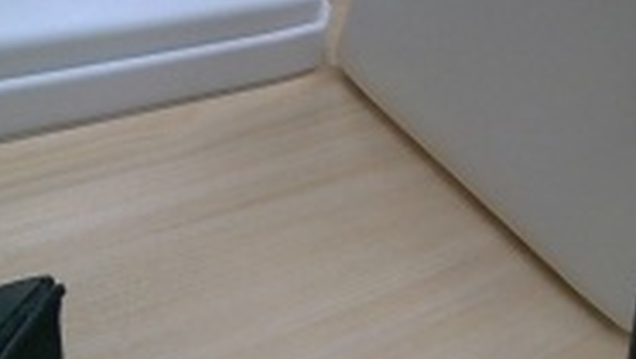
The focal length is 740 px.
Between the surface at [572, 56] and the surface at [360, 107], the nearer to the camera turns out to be the surface at [572, 56].
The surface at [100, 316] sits 0.196 m from the camera.
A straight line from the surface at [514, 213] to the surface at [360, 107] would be 0.078 m long.
